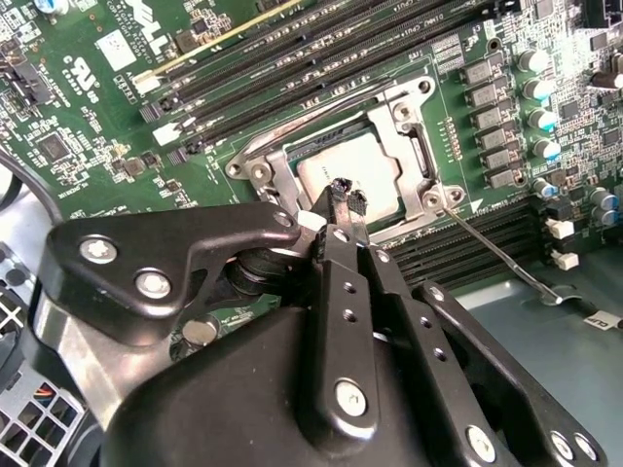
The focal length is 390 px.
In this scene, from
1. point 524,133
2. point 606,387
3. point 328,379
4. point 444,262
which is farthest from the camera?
point 444,262

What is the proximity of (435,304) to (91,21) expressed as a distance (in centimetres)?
17.2

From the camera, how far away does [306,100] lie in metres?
0.17

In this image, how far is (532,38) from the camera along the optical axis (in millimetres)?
160

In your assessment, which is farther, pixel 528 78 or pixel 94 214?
pixel 94 214

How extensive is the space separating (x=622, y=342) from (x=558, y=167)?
3.29 inches

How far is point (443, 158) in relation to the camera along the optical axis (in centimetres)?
18.4

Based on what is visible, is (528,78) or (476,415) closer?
(476,415)

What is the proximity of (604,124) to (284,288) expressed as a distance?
17.0 cm

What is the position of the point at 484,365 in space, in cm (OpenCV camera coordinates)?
(4.5, 3.4, 9.8)

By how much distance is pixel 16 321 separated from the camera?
0.724ft

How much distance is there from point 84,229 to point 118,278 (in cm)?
1.5

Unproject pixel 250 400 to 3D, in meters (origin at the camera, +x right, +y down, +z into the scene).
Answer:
(-0.010, 0.028, 0.064)

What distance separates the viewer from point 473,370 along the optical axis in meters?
0.10

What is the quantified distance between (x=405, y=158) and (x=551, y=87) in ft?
0.22

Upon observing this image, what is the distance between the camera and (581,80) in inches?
6.60

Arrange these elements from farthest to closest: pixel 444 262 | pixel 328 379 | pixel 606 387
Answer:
pixel 444 262, pixel 606 387, pixel 328 379

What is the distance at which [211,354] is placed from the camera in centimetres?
7.0

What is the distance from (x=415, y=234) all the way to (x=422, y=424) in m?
0.14

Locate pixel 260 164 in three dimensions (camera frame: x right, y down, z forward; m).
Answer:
(-0.023, -0.031, 0.178)

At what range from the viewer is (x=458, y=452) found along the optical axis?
63 millimetres

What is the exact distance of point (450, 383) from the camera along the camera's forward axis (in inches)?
3.03
